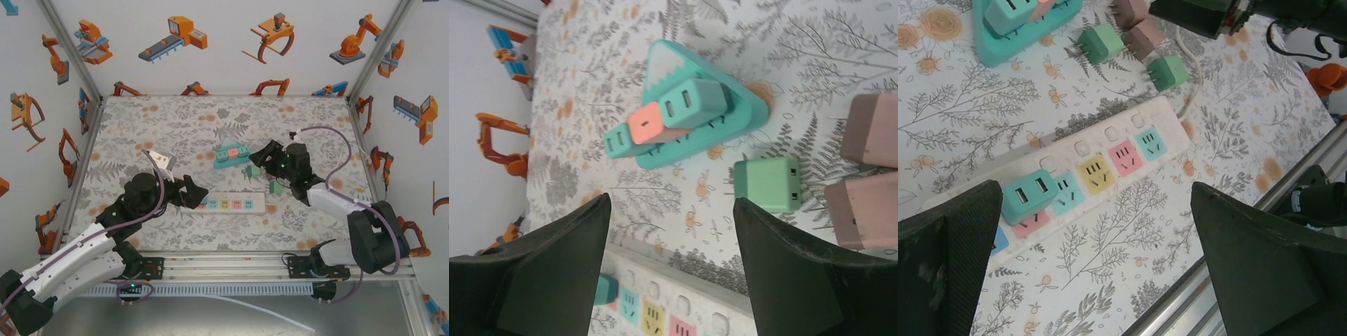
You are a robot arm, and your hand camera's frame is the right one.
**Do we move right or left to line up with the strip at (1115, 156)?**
right

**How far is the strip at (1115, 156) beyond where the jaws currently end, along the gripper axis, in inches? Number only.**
5.1

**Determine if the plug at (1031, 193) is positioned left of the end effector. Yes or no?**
Yes.

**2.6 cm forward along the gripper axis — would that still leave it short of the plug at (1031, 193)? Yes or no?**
Yes.

